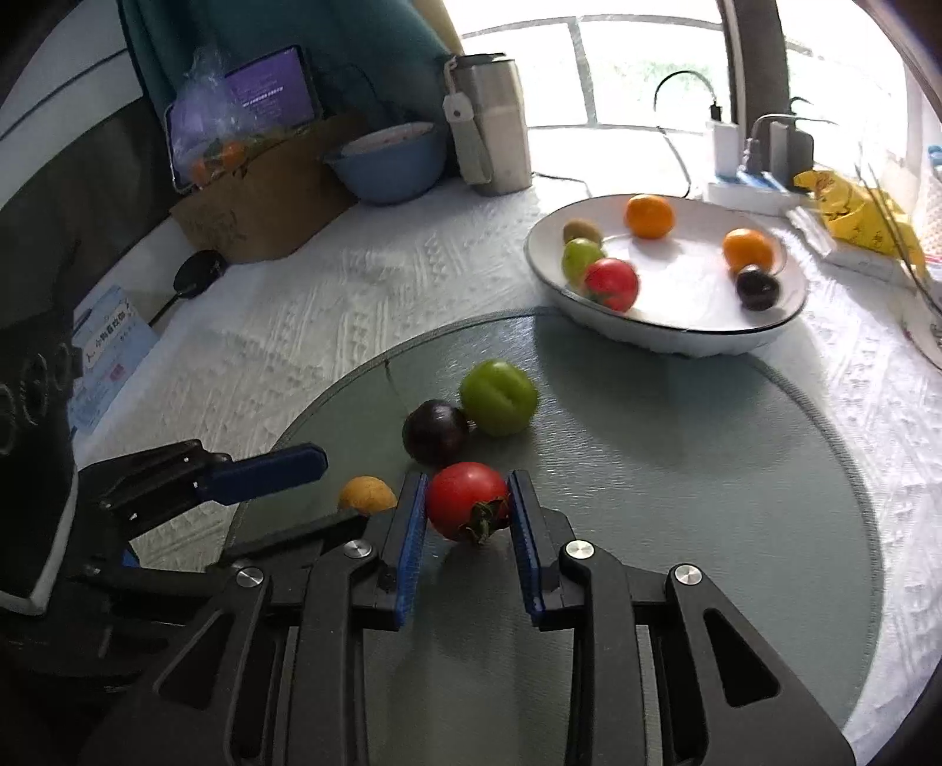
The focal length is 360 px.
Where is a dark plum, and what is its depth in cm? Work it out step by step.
Position in the image: (435, 431)
Endpoints: (416, 462), (453, 405)
Span in the image = sqrt((453 - 416)^2 + (462 - 405)^2) = 68 px
Actual span ≈ 2.8 cm
Depth = focal length * actual span / span in the image = 360 * 2.8 / 68 = 14.8 cm
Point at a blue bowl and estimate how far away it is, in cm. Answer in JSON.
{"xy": [388, 161], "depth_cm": 34.4}
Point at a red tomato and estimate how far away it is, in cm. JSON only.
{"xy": [467, 508], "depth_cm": 10.6}
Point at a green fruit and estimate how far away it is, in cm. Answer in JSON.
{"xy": [498, 398], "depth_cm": 14.1}
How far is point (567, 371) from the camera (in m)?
0.174
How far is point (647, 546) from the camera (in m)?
0.110
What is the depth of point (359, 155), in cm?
33.1
